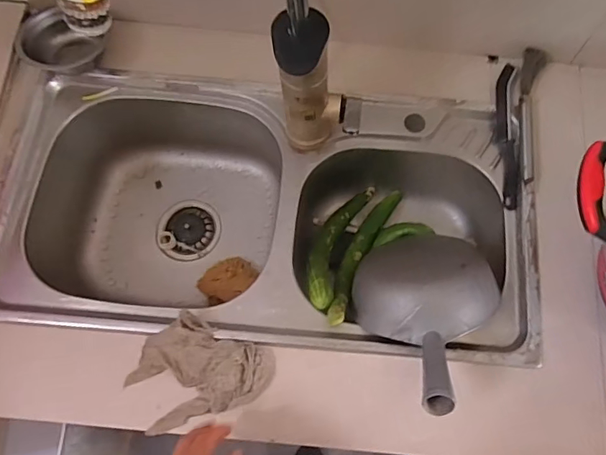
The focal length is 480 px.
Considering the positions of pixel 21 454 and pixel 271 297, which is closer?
pixel 271 297

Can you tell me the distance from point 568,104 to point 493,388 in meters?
0.44

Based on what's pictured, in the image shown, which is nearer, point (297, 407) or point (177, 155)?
point (297, 407)

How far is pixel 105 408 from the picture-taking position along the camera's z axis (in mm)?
585

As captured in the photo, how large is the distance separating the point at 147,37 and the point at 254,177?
0.27 m

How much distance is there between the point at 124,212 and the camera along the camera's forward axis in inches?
32.94

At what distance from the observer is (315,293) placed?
62.7cm

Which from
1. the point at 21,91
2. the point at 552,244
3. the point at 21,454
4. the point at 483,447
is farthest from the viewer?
the point at 21,454

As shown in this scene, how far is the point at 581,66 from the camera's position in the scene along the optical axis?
696 millimetres

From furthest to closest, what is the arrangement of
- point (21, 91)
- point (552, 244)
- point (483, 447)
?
1. point (21, 91)
2. point (552, 244)
3. point (483, 447)

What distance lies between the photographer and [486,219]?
778 mm

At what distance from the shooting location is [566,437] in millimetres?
541

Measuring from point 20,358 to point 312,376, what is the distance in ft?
1.16

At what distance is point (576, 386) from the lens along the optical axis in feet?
1.84

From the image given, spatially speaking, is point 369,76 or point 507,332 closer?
point 507,332

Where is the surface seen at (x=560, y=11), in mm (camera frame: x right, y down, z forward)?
(349, -293, 623)

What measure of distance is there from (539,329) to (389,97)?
38.5cm

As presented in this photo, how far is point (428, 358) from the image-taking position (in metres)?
0.53

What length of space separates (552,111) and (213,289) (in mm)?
589

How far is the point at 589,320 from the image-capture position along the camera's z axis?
589mm

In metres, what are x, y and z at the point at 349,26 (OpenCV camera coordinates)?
(0.071, -0.309, 0.731)

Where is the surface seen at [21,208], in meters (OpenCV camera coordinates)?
(-0.379, -0.026, 0.678)

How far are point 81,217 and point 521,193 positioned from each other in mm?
674
